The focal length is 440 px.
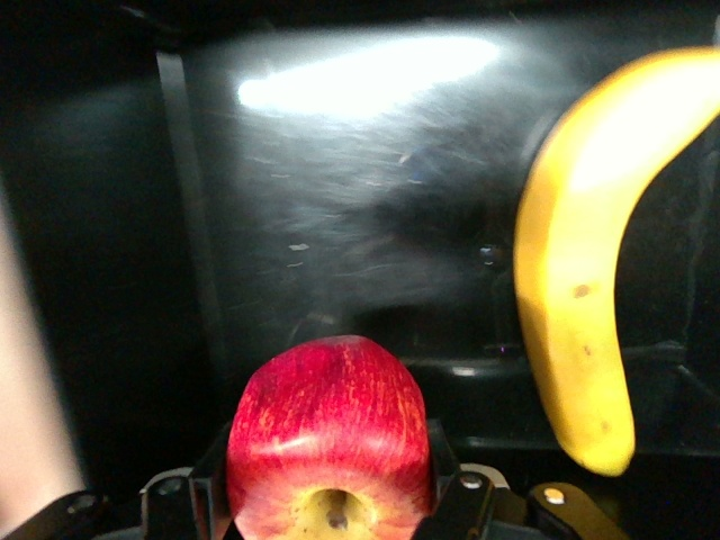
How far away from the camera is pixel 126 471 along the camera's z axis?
0.599 feet

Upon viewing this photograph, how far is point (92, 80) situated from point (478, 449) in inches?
9.97

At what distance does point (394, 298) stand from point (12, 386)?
0.160m

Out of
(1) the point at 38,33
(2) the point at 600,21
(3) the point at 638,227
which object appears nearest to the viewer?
(1) the point at 38,33

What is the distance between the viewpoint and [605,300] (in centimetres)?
17.8

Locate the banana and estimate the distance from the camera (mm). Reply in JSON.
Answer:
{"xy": [574, 316], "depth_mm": 180}

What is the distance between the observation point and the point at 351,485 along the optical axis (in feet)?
0.402

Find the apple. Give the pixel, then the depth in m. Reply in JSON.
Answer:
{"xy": [329, 433], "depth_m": 0.122}

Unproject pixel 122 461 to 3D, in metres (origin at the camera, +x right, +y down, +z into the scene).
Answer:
(-0.100, 0.078, 0.180)

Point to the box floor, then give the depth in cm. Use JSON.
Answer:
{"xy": [339, 224], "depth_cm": 22.0}

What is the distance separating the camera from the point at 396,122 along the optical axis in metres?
0.200

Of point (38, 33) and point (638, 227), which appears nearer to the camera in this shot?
point (38, 33)

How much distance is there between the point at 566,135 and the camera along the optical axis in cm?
17.2

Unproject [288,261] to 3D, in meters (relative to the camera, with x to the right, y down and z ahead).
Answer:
(-0.039, -0.007, 0.229)

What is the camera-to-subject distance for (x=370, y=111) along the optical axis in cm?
20.1

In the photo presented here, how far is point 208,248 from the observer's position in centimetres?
23.1

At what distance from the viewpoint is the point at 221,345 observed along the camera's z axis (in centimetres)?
24.8

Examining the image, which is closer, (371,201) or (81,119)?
(81,119)

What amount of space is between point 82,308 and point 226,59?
127 mm

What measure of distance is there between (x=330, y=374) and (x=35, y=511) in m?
0.135
